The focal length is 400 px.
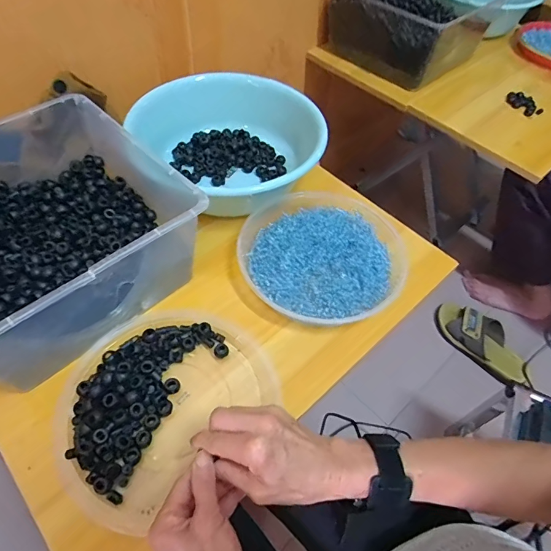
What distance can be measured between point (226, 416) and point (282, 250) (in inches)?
11.04

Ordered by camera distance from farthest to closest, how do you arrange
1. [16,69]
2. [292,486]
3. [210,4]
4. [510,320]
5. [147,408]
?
[510,320], [210,4], [16,69], [147,408], [292,486]

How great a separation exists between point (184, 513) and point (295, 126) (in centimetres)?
57.2

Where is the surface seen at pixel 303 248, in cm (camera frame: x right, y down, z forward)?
(4.0, -3.8, 57.4)

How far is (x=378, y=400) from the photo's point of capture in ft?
3.179

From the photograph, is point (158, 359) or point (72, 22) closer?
point (158, 359)

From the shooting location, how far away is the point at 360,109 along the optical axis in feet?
4.039

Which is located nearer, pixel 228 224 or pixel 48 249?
pixel 48 249

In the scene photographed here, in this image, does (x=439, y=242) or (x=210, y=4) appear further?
(x=439, y=242)

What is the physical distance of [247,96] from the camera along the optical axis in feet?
2.162

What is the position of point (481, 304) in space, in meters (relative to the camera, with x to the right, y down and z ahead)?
(0.580, 0.082, 1.147)

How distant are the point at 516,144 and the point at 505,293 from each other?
1.413 feet

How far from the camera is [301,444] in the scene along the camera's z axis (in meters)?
0.337

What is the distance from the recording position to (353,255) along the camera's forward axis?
0.568 meters

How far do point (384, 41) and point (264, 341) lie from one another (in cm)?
69.4

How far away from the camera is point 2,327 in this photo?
346mm

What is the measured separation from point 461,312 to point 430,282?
21.77 inches

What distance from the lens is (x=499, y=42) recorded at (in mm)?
936

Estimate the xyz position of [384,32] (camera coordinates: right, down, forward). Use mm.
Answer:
(220, -492, 821)

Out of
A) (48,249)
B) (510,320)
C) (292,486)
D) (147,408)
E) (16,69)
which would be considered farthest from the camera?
(510,320)

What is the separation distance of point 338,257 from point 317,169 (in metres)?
0.204

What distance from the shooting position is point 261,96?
2.150 feet

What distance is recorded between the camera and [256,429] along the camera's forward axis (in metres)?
0.328
